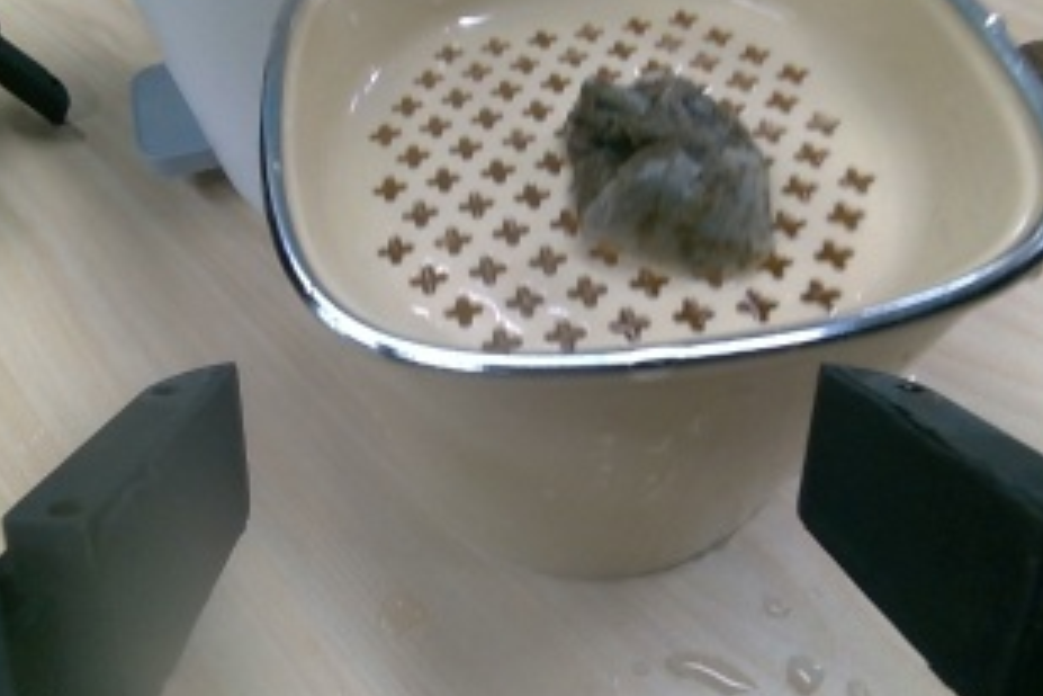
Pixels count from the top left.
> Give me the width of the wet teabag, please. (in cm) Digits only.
3.8
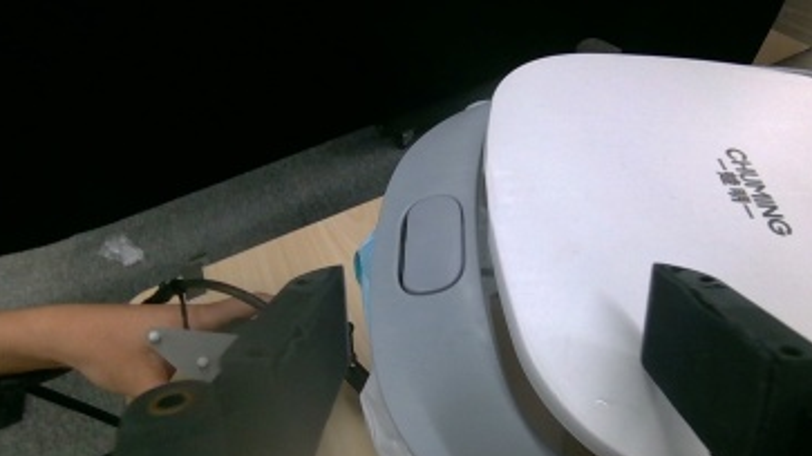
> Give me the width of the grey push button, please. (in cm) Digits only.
2.0
